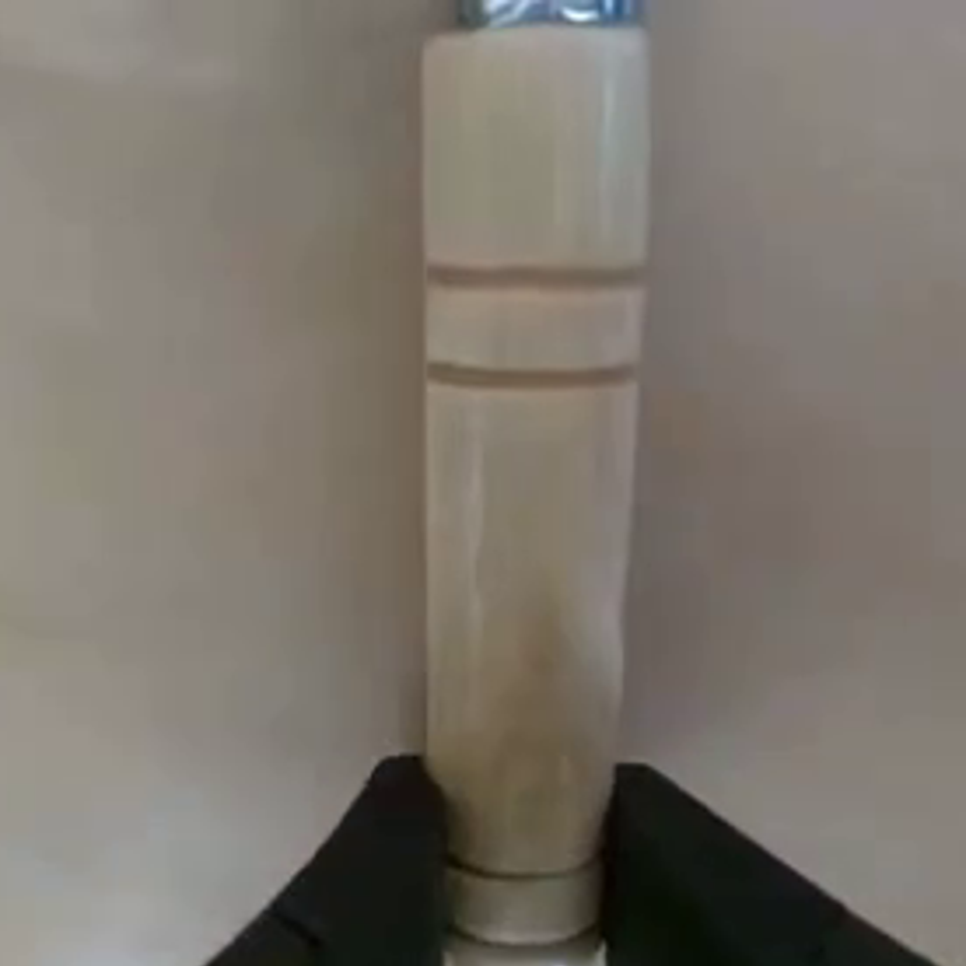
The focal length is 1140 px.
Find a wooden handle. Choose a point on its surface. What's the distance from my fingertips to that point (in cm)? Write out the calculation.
Where the fingertips would meet: at (531, 817), depth ≈ 10.9 cm
Wooden handle: at (540, 152), depth ≈ 8.1 cm
Forward = object depth - fingertip depth = 8.1 - 10.9 = -2.8 cm
Right of the fingertips ≈ -0.2 cm
Down from the fingertips ≈ -5.2 cm
Straight-line distance = sqrt(forward^2 + right^2 + down^2) = sqrt((-2.8)^2 + (-0.2)^2 + (-5.2)^2) = 5.9 cm
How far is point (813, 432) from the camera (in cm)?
9.7
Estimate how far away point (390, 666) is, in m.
0.109
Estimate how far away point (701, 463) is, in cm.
9.9
